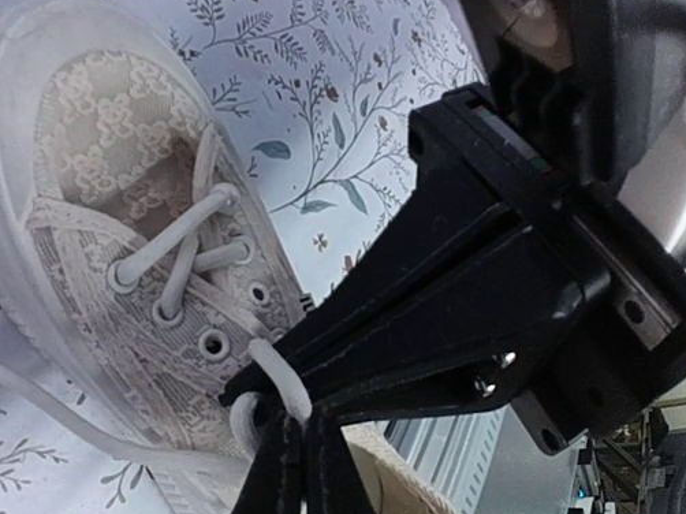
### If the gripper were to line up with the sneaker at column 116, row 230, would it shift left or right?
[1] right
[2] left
[2]

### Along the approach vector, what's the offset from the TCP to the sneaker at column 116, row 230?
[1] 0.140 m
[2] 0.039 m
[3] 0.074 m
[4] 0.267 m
[2]

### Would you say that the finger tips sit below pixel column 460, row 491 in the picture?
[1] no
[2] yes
[1]

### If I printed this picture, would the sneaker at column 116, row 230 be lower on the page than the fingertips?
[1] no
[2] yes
[1]

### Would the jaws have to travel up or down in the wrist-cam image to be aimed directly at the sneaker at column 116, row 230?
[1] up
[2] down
[1]

